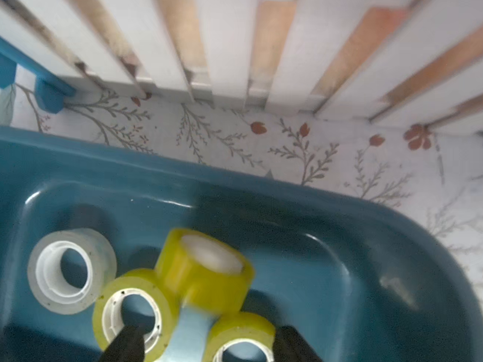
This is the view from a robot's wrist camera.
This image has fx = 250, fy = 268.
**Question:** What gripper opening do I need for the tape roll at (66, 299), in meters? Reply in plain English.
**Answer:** To grasp the tape roll at (66, 299), the gripper must open about 0.046 m.

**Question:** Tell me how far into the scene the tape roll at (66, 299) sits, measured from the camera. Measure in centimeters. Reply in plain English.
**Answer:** The camera is separated from the tape roll at (66, 299) by 14.8 cm.

